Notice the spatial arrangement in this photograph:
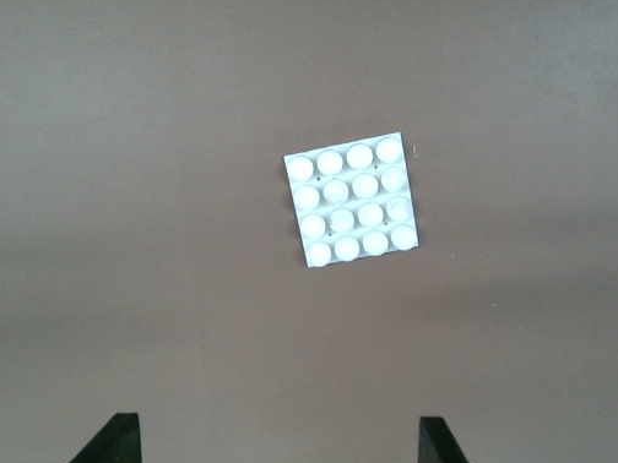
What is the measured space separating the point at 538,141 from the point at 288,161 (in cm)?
27.1

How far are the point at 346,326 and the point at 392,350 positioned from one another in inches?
2.51

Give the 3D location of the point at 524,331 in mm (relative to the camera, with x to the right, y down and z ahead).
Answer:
(253, 118, 548)

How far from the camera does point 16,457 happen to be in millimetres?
609

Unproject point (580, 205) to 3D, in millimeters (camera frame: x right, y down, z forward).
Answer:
(301, -29, 520)

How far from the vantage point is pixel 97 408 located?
59.2cm

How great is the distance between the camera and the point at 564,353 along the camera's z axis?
0.55 meters

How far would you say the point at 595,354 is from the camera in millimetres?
548

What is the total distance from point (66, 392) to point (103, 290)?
0.15m

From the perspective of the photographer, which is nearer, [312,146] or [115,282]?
[312,146]

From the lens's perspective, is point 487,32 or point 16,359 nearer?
point 487,32

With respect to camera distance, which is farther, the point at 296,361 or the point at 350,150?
the point at 296,361

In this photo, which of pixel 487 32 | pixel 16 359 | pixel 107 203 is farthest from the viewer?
pixel 16 359

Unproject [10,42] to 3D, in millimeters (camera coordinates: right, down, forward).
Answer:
(-320, -203, 518)

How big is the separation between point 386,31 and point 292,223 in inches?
8.92

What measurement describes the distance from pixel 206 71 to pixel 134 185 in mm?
150

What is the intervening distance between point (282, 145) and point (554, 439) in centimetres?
48.5

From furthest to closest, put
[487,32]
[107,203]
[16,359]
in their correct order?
1. [16,359]
2. [107,203]
3. [487,32]

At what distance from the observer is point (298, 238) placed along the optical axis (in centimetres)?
54.3

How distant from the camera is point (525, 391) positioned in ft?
1.83

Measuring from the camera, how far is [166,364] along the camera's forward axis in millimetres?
577

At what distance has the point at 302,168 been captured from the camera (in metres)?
0.51

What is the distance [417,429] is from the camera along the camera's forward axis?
572 mm
